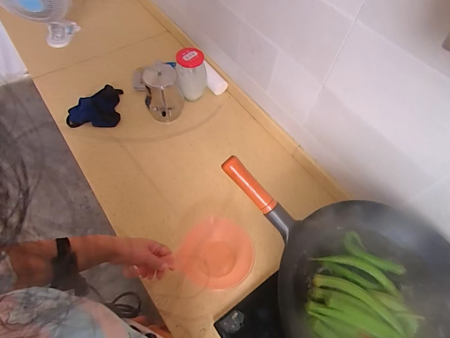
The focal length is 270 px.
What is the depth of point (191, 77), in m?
0.86
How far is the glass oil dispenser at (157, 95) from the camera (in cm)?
84.1
